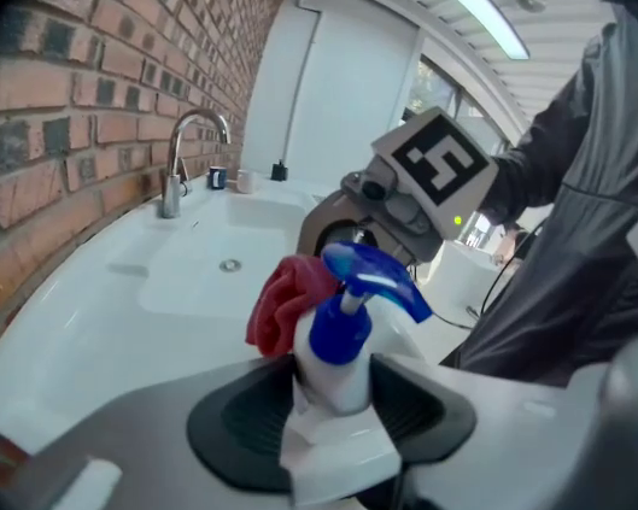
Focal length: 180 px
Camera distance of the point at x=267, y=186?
Roughly 102.7cm.
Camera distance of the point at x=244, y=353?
Roughly 19.1cm.
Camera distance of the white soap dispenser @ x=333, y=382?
Roughly 7.7cm.
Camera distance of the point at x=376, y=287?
Roughly 5.9cm.
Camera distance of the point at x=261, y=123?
Roughly 138.1cm.
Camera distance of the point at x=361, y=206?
Roughly 14.9cm.
